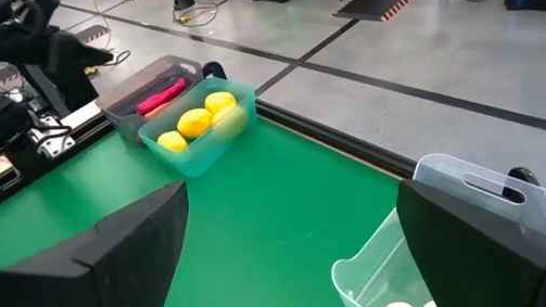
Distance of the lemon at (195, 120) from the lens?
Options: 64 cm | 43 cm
64 cm
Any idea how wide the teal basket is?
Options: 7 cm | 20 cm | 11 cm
20 cm
